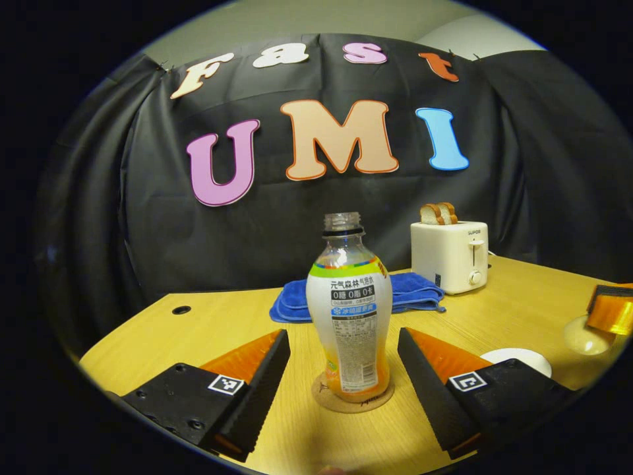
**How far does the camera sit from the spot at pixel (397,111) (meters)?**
0.555 meters

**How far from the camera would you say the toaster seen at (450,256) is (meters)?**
0.336 meters

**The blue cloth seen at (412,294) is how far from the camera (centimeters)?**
32.7 centimeters

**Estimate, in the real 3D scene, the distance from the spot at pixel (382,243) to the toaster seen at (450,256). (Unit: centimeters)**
27.7 centimeters

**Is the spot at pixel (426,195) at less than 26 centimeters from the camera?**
no

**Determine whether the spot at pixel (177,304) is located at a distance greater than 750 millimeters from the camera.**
no

